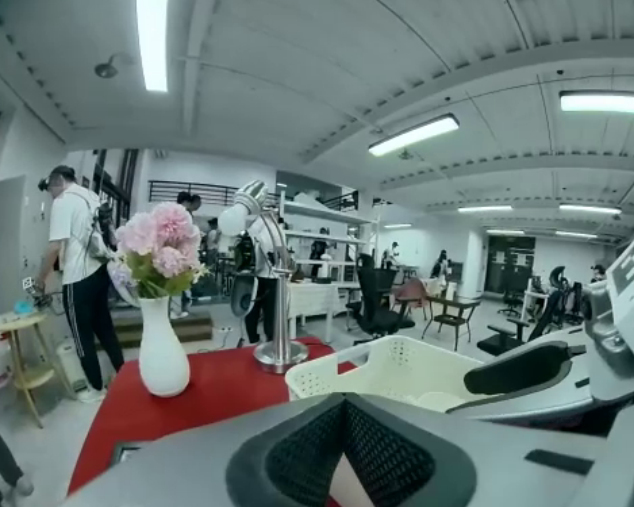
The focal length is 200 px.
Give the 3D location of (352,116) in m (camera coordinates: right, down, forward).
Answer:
(0.400, -1.751, 2.424)

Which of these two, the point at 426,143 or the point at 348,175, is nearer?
the point at 426,143

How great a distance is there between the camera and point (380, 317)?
1.967 metres

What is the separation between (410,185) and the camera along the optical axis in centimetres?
378.1

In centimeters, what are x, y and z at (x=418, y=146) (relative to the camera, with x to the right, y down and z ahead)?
(142.7, -162.8, 271.5)

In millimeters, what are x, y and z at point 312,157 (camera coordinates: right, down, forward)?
(-85, -1582, 3326)

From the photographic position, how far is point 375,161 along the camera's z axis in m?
3.424

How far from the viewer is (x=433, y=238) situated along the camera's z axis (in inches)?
190.04

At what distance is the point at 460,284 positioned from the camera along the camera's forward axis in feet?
14.470

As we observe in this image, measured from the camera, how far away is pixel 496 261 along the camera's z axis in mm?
4409

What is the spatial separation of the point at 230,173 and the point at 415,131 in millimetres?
4578

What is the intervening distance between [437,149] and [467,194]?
1835mm

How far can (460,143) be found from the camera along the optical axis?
240.2cm

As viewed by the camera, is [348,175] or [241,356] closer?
[241,356]

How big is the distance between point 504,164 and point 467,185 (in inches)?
43.08

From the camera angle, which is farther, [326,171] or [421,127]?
[326,171]

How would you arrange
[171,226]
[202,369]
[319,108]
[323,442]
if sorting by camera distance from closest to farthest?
[323,442]
[171,226]
[202,369]
[319,108]

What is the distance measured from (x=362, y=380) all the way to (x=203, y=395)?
1.052ft

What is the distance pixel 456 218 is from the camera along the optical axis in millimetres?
4694

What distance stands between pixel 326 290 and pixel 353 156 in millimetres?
2330

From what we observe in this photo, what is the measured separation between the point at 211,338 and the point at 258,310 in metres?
0.864

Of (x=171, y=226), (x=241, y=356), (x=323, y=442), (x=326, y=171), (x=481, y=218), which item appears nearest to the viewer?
(x=323, y=442)

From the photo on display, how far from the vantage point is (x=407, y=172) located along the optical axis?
363.4 centimetres
